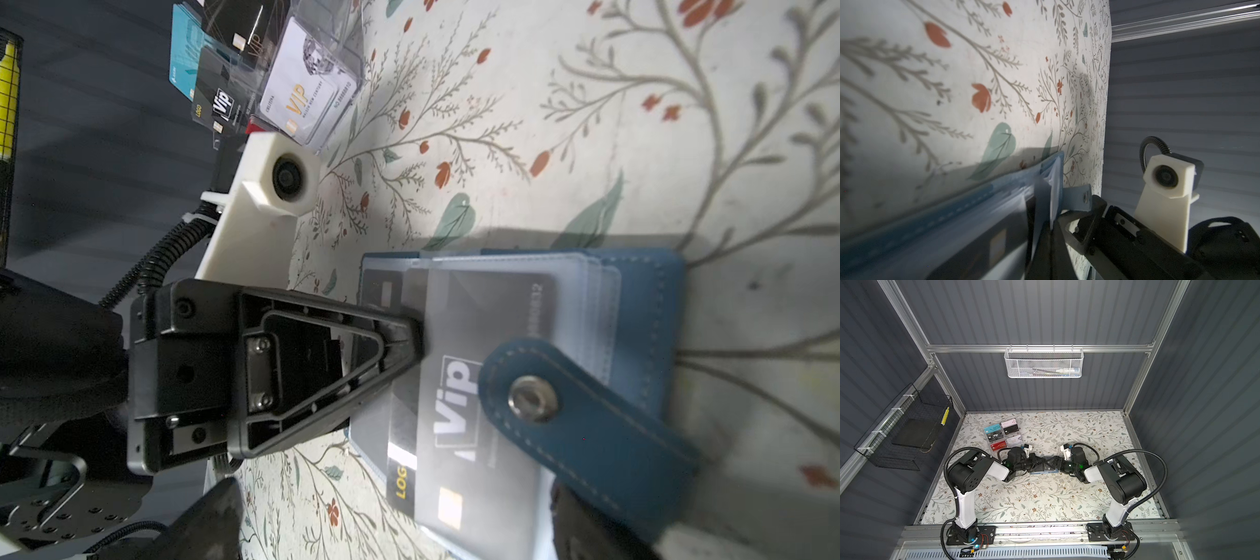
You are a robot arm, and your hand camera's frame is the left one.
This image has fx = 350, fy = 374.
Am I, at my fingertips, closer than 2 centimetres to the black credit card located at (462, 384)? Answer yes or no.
no
